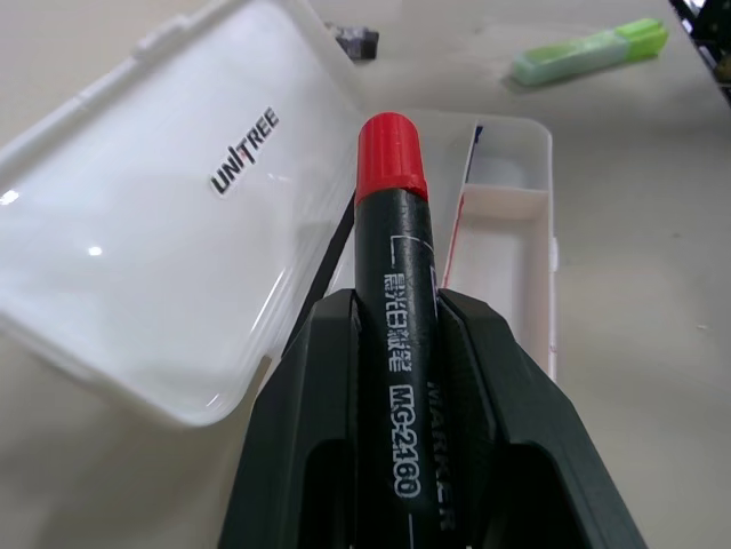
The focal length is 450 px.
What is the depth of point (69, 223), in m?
0.113
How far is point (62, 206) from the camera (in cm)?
11.2
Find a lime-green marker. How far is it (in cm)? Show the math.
Position in the image: (635, 40)
Edges: (512, 73), (667, 32)
Size in pixels = sqrt((667 - 512)^2 + (73 - 32)^2) = 160 px
Actual size ≈ 10.8 cm
Depth = focal length * actual size / size in pixels = 450 * 10.8 / 160 = 30.4 cm
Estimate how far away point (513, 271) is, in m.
0.194
